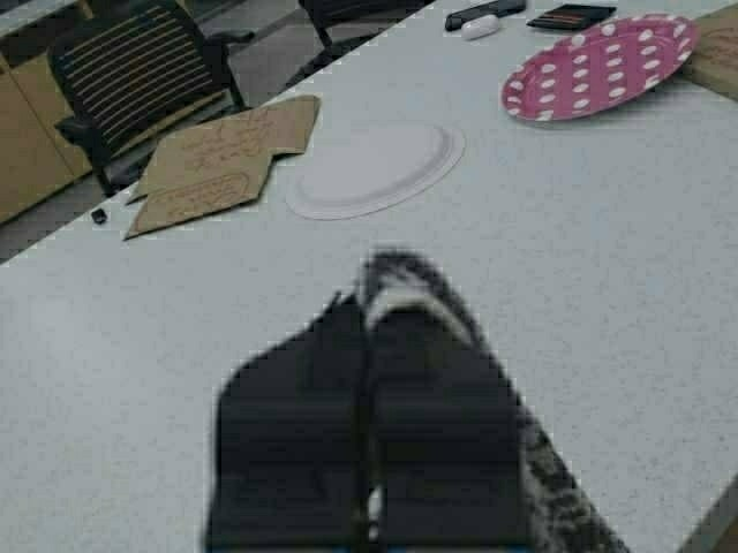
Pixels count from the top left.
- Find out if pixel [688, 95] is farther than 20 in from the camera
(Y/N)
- Y
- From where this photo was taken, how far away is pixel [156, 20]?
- Pixel [156, 20] sits about 189.7 cm away.
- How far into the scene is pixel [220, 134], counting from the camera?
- About 102.8 cm.
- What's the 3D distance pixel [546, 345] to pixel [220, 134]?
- I'd say 67.5 cm.
